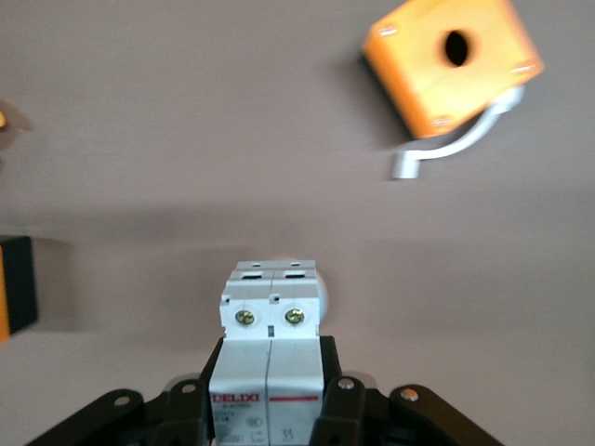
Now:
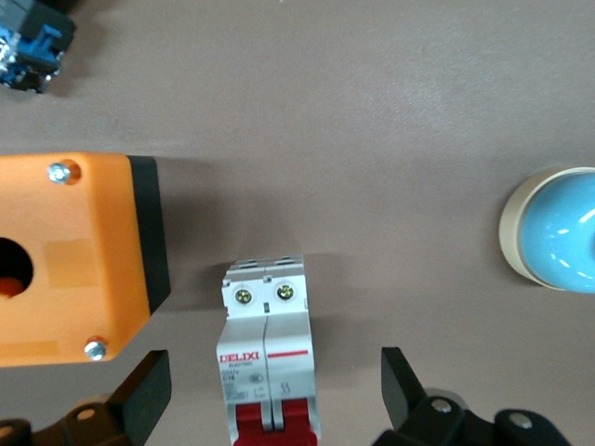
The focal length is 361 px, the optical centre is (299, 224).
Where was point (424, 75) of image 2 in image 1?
[195, 197]
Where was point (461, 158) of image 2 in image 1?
[220, 248]
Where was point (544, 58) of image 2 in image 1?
[270, 191]
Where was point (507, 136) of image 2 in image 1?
[249, 236]
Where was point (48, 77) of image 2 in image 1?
out of view
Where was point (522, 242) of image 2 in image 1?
hidden
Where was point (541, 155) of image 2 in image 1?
[272, 249]
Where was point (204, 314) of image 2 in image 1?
[59, 336]
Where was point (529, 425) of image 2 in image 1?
on the gripper
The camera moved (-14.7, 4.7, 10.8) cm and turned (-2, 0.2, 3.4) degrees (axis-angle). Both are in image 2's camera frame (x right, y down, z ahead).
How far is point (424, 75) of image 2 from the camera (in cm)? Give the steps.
Same point in image 1: (195, 197)
Lens distortion: small
Without the rotation = (195, 197) rotated by (2, -0.2, -3.4) degrees = (192, 191)
Disparity in x = 192 − 424 = -232 px
Pixels from centre = 192 − 299 = -107 px
Depth = (focal length × move right − pixels from centre × move ahead) ÷ disparity = (361 × (-14.7) − (-107) × 10.8) ÷ (-232) = (-5306.7 − (-1155.6)) ÷ (-232) = -4151.1 ÷ (-232) = 17.9 cm
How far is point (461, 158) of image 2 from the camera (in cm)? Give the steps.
Same point in image 1: (220, 248)
Lens distortion: small
Without the rotation = (220, 248) rotated by (2, -0.2, -3.4) degrees = (220, 240)
Disparity in x = 220 − 461 = -241 px
Pixels from centre = 220 − 299 = -79 px
Depth = (focal length × move right − pixels from centre × move ahead) ÷ disparity = (361 × (-14.7) − (-79) × 10.8) ÷ (-241) = (-5306.7 − (-853.2)) ÷ (-241) = -4453.5 ÷ (-241) = 18.5 cm
